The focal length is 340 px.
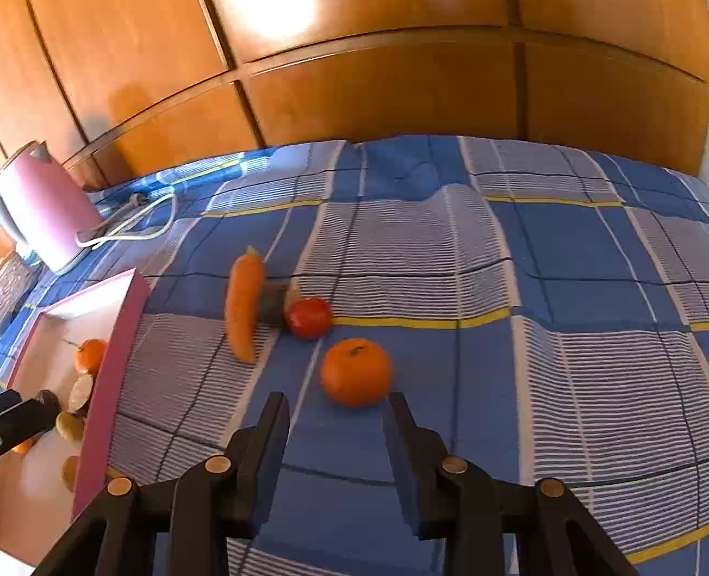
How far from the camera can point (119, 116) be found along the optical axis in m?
0.441

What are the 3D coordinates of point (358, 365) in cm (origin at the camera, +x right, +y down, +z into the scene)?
(0.2, 4.1, 17.4)

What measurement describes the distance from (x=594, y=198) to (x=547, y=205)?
67 millimetres

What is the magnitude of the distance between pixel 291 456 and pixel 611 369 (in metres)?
0.209

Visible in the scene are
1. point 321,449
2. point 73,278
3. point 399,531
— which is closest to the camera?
point 399,531

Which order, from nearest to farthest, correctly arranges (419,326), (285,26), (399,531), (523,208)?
1. (399,531)
2. (419,326)
3. (523,208)
4. (285,26)

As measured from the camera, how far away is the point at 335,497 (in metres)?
0.149

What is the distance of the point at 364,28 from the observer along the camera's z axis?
1.108 feet

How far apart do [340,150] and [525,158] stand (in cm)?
23.0

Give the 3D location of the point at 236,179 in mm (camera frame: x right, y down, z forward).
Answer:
(-171, -162, 454)

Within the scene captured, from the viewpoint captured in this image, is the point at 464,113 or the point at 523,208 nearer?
the point at 523,208

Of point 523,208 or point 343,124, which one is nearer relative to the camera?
point 523,208

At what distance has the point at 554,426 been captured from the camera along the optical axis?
0.476ft

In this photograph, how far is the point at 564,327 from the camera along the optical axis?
197mm

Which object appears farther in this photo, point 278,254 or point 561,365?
point 278,254

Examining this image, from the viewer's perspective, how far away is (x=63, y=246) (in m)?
0.411

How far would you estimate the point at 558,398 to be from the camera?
159 mm

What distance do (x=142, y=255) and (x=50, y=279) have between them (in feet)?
1.025

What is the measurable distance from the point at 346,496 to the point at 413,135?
412 millimetres

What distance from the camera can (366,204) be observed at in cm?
33.7

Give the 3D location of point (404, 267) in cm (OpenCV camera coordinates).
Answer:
(4.0, -1.6, 26.8)

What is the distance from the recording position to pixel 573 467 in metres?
0.125

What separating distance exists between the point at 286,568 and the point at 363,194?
1.093 feet
